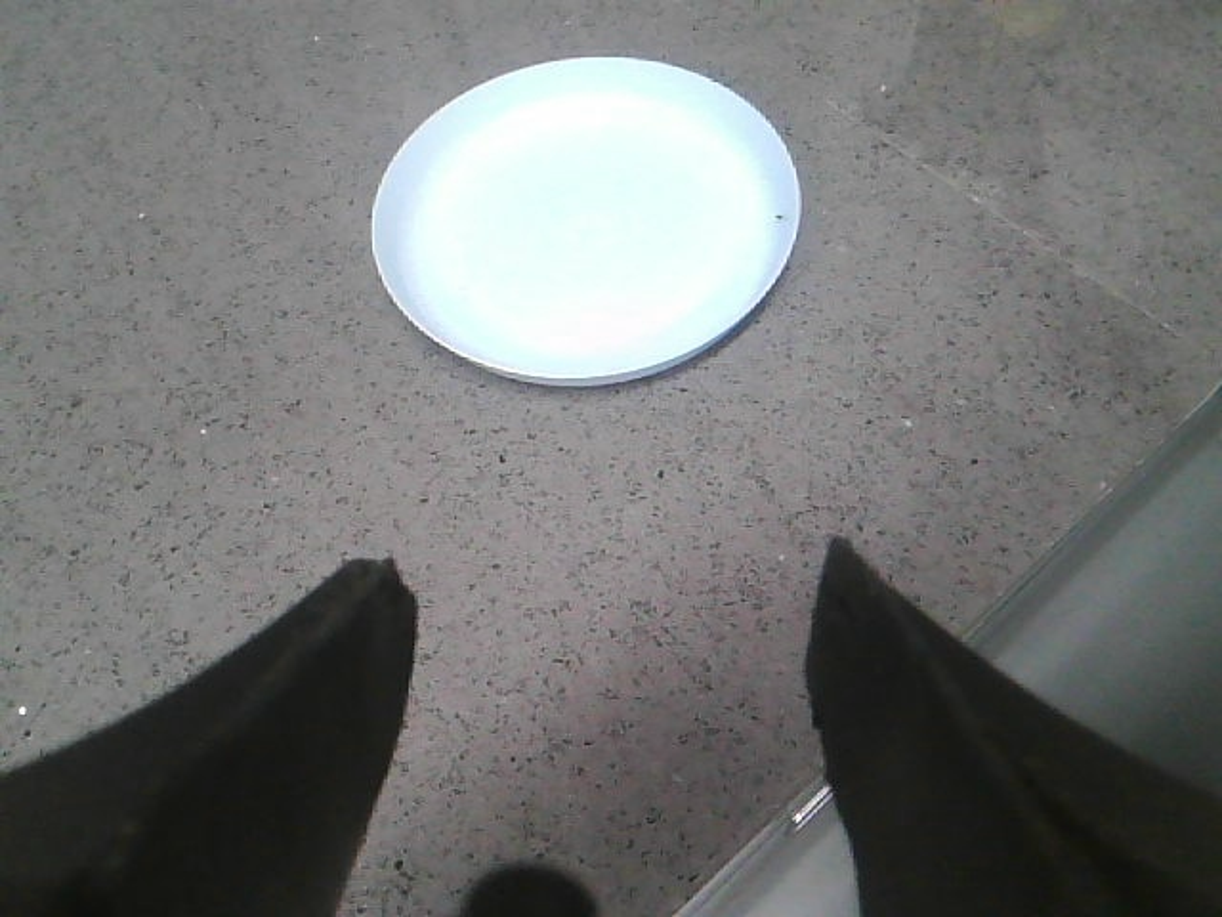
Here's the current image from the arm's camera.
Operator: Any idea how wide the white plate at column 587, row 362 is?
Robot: Looks like 18.3 centimetres.
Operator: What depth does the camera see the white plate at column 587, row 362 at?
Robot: Roughly 37.4 centimetres from the viewpoint.
